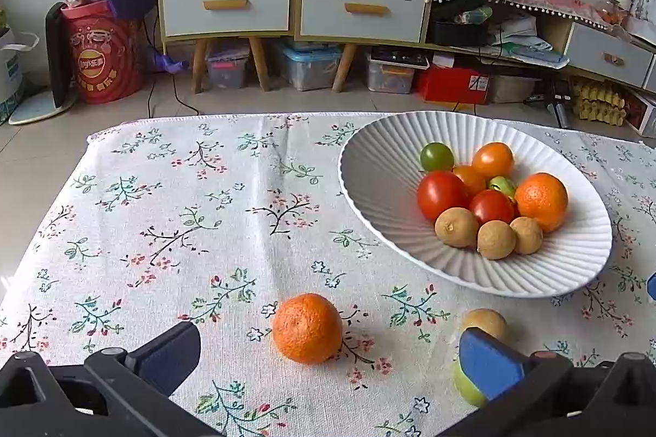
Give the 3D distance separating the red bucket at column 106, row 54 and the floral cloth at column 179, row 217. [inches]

Around 42.2 inches

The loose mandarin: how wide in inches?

Around 1.4 inches

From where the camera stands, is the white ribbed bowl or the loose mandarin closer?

The loose mandarin

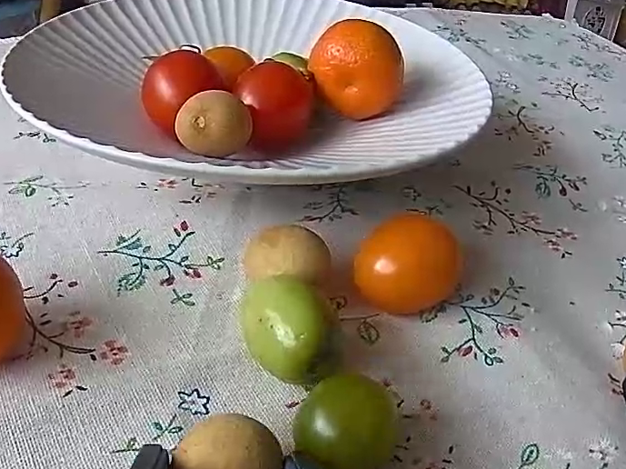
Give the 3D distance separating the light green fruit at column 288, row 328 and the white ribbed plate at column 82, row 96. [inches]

Around 6.1 inches

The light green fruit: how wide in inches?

Around 1.1 inches

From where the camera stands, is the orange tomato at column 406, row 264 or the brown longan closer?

The brown longan

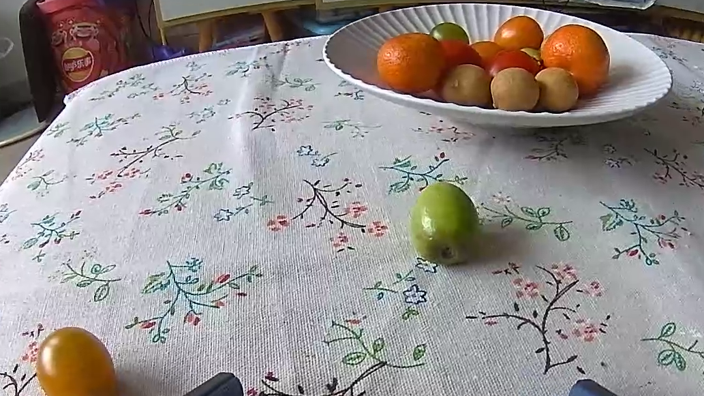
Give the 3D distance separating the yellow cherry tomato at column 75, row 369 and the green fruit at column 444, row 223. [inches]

Around 5.5 inches

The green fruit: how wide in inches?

Around 1.1 inches

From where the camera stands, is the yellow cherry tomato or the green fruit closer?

The yellow cherry tomato

